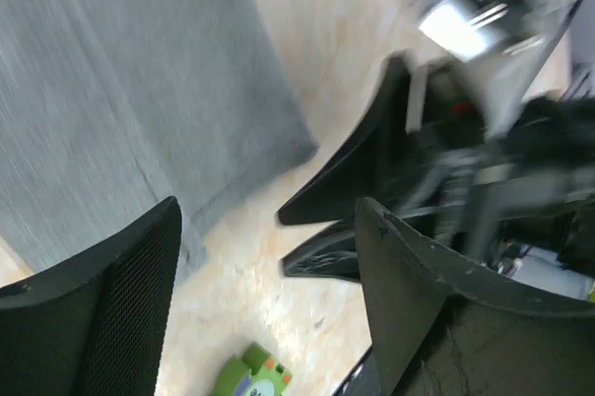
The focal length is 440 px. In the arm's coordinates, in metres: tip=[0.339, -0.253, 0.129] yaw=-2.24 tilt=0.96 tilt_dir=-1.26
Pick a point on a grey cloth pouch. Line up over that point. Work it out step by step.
Grey cloth pouch: at (50, 27)
Where the gripper would land: (139, 168)
Error right in the picture ~ -0.043 m
Error up in the picture ~ 0.068 m
Picture right, in the arm's axes = (cos(yaw), sin(yaw)) = (cos(-2.24), sin(-2.24)) = (-0.620, -0.784)
Picture up, in the arm's axes = (-sin(yaw), cos(yaw)) = (0.784, -0.620)
Move = error right * picture right + error up * picture up = -0.043 * (-0.620, -0.784) + 0.068 * (0.784, -0.620) = (0.080, -0.008) m
Goal = tip + move = (0.339, -0.253) + (0.080, -0.008) = (0.419, -0.261) m
Distance to move = sqrt(0.080**2 + (-0.008)**2) = 0.080 m
Lined up already (within 0.02 m)? 0.080 >= 0.02, so no
